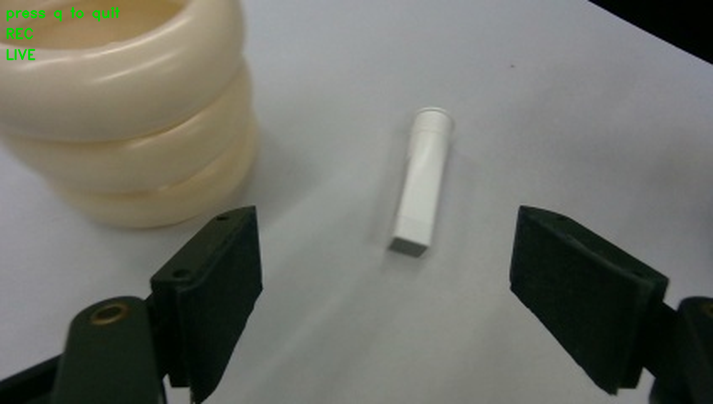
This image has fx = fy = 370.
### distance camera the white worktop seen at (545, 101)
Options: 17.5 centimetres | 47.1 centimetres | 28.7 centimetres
28.7 centimetres

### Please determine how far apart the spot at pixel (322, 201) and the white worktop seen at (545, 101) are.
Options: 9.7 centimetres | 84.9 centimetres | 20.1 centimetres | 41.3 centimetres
20.1 centimetres

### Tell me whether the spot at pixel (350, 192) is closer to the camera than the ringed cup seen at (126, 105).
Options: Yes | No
No

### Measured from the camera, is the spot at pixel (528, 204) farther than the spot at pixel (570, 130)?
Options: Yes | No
No

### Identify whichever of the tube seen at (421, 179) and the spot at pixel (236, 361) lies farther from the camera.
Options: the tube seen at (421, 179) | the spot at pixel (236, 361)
the tube seen at (421, 179)

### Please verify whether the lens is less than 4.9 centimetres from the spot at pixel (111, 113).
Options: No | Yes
No

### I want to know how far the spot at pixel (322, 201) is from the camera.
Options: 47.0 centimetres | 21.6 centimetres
21.6 centimetres

